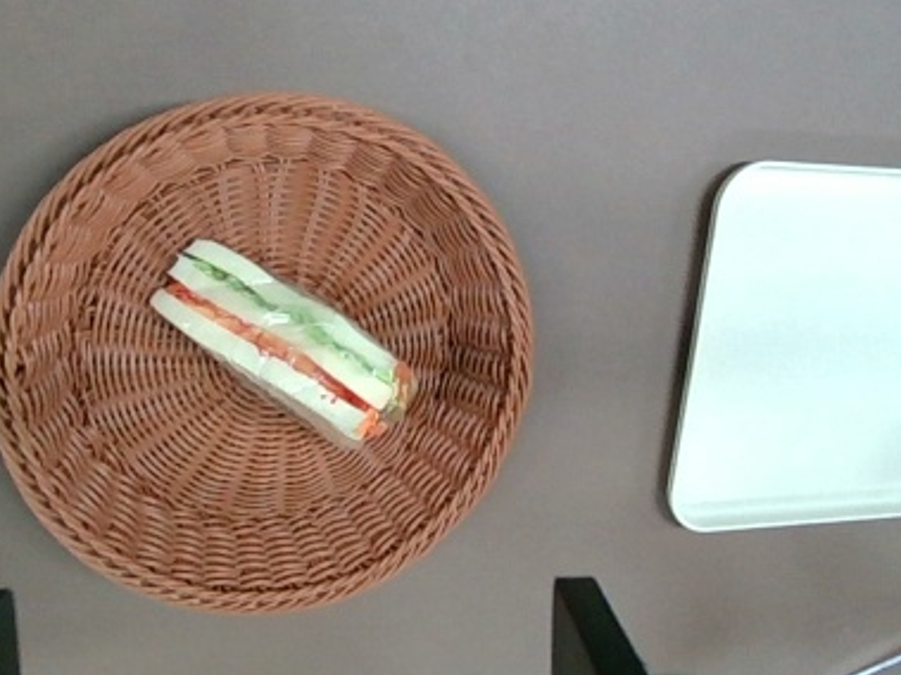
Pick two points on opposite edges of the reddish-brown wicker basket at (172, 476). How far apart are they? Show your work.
True size ≈ 29.0 cm
Edges: (239, 98), (278, 610)
Size in the image = sqrt((278 - 239)^2 + (610 - 98)^2) = 513 px
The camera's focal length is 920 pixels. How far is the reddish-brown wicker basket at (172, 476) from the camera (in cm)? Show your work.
Distance from the camera = focal length * true size / size in the image = 920 * 29.0 / 513 = 52.0 cm
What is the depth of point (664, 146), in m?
0.585
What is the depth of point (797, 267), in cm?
63.0
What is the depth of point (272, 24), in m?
0.503
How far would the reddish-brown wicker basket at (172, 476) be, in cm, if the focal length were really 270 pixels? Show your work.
Distance from the camera = focal length * true size / size in the image = 270 * 29.0 / 513 = 15.3 cm
